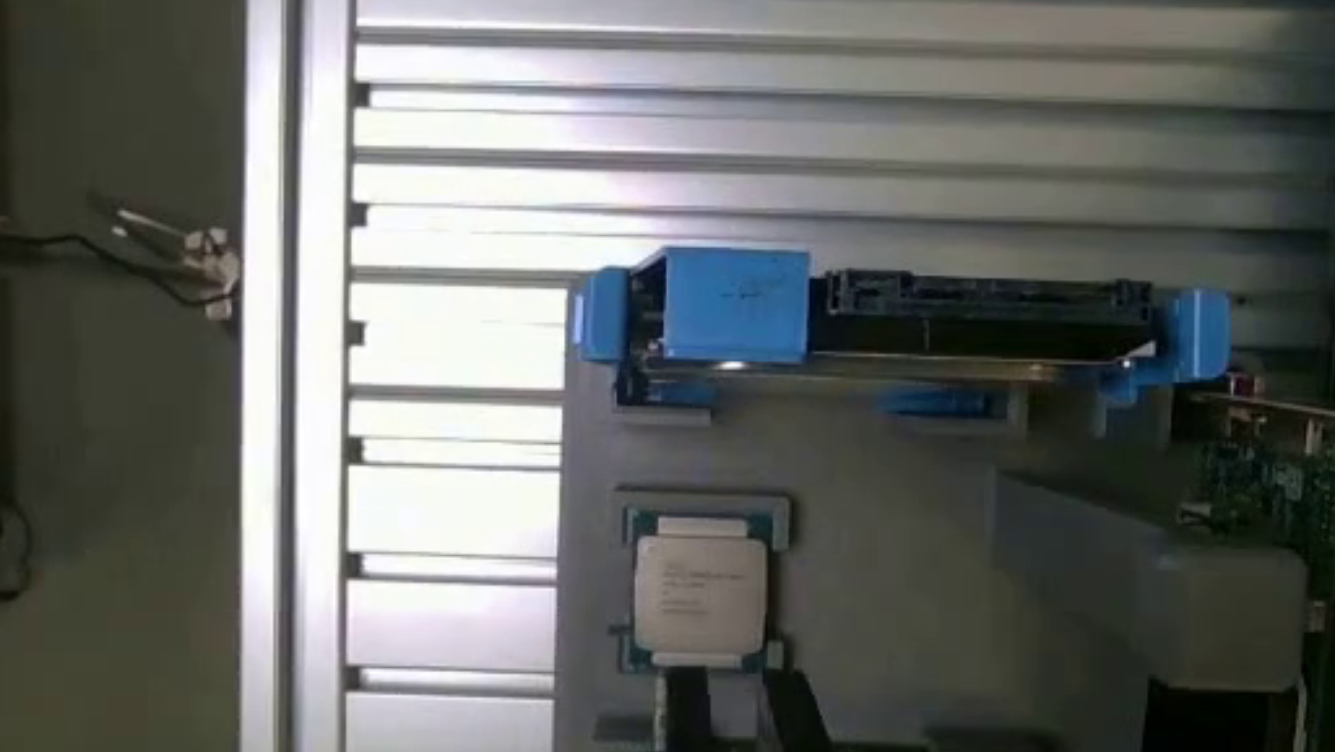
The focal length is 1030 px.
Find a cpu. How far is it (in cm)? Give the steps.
Location: (701, 589)
Opposite edges: (633, 599), (766, 599)
Size in pixels = 766 - 633 = 133 px
True size ≈ 4.3 cm
Distance = focal length * true size / size in pixels = 1030 * 4.3 / 133 = 33.3 cm
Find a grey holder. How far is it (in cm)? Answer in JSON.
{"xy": [883, 534], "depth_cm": 34.0}
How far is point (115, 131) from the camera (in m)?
1.148
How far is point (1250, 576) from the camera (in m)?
0.202
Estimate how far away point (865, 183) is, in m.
0.342
